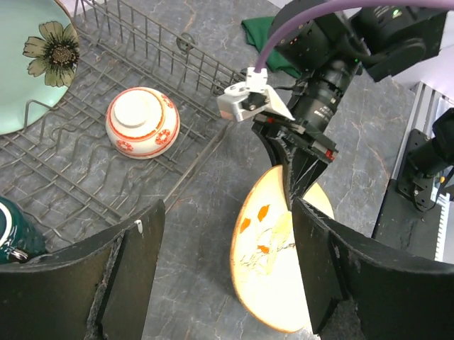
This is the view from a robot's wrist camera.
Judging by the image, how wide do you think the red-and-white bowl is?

~106 mm

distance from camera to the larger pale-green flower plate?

~362 mm

